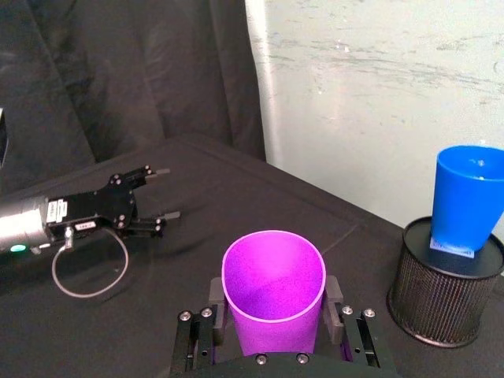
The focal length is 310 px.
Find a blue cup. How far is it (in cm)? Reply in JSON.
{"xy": [466, 201], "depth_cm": 24.7}
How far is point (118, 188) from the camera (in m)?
0.394
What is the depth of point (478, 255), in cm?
27.4
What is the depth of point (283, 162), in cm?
111.2
